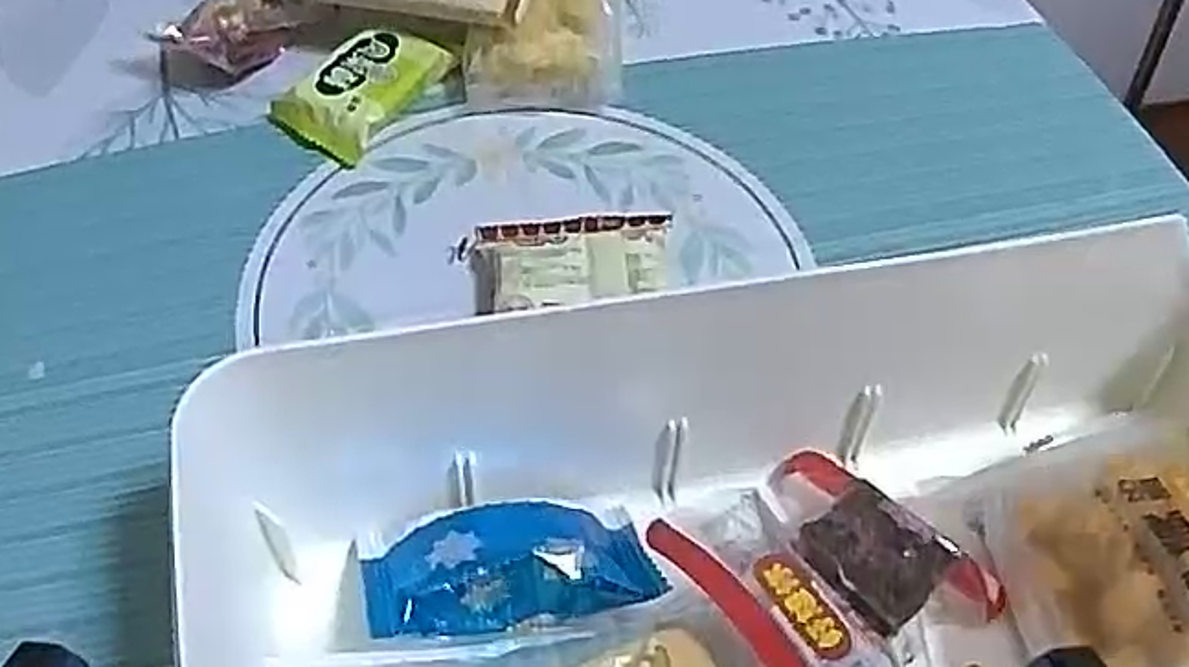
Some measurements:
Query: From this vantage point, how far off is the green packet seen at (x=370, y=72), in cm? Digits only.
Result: 44.1
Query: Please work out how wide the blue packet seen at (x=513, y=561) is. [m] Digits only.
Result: 0.033
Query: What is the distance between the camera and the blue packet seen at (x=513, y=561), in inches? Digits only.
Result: 11.3
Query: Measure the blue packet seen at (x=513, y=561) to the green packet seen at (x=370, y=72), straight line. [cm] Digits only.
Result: 23.4
